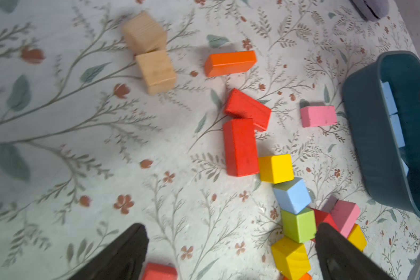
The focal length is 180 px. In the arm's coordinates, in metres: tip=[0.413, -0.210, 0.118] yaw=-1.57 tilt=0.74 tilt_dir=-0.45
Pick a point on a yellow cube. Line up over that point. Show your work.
Yellow cube: at (275, 169)
Going straight down, the gripper lands at: (198, 199)
Offset right in the image ≈ 0.085 m
Offset up in the image ≈ 0.029 m
Image right, in the arm's axes = (cos(yaw), sin(yaw)) = (cos(-1.57), sin(-1.57)) = (0.001, -1.000)
Image up, in the arm's axes = (-sin(yaw), cos(yaw)) = (1.000, 0.001)
Move = offset right × image right + offset up × image up = 0.085 × (0.001, -1.000) + 0.029 × (1.000, 0.001) = (0.029, -0.085) m
Goal = tip + move = (0.413, -0.210) + (0.029, -0.085) = (0.442, -0.295) m
Length of the move = √(0.029² + (-0.085)²) = 0.090 m
Lined up before moving (within 0.02 m)? 0.090 ≥ 0.02, so no
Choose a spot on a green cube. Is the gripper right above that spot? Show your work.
Green cube: at (299, 225)
Going straight down, the gripper lands at: (198, 199)
Offset right in the image ≈ 0.116 m
Offset up in the image ≈ -0.031 m
Image right, in the arm's axes = (cos(yaw), sin(yaw)) = (cos(-1.57), sin(-1.57)) = (0.001, -1.000)
Image up, in the arm's axes = (-sin(yaw), cos(yaw)) = (1.000, 0.001)
Move = offset right × image right + offset up × image up = 0.116 × (0.001, -1.000) + (-0.031) × (1.000, 0.001) = (-0.031, -0.116) m
Goal = tip + move = (0.413, -0.210) + (-0.031, -0.116) = (0.382, -0.326) m
Length of the move = √((-0.031)² + (-0.116)²) = 0.120 m
Lined up (within 0.02 m)? 0.120 ≥ 0.02, so no
